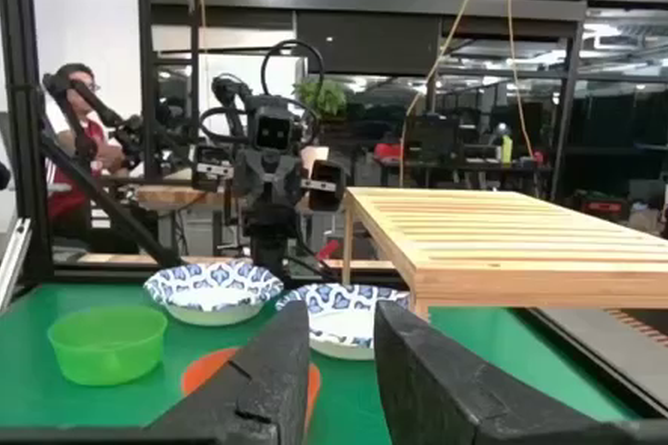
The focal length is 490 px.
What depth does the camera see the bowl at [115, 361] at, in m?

0.427 metres.

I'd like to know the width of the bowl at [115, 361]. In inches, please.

3.6 inches.

